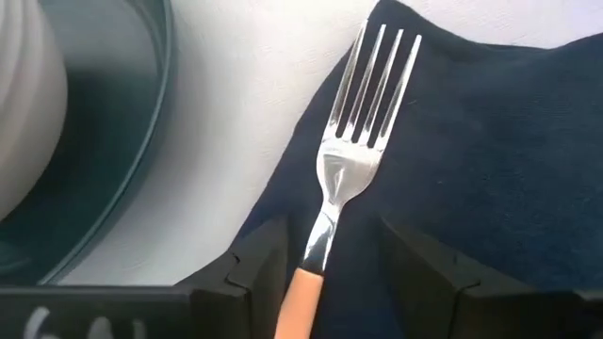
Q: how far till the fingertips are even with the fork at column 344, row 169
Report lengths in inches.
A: 0.4 in
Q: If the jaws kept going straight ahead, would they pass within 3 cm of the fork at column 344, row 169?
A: Yes
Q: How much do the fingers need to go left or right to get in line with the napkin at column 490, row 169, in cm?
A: 5.4 cm to the right
